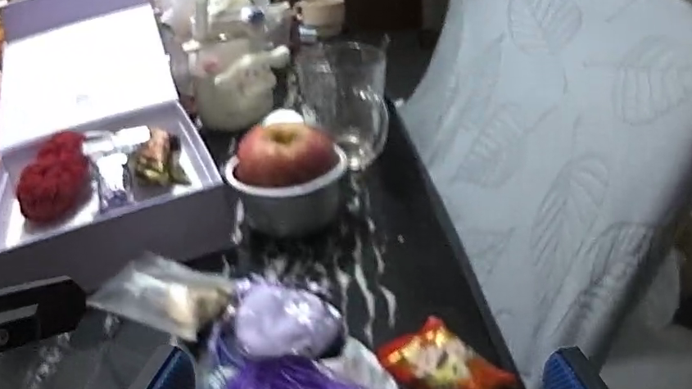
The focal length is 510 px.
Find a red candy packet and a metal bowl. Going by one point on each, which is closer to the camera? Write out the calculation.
Red candy packet: at (431, 362), depth ≈ 26.0 cm
Metal bowl: at (308, 207), depth ≈ 38.1 cm
Depths: 26.0 < 38.1
Closer to the camera: red candy packet
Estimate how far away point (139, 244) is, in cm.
36.0
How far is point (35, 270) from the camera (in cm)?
32.2
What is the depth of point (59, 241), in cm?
32.5
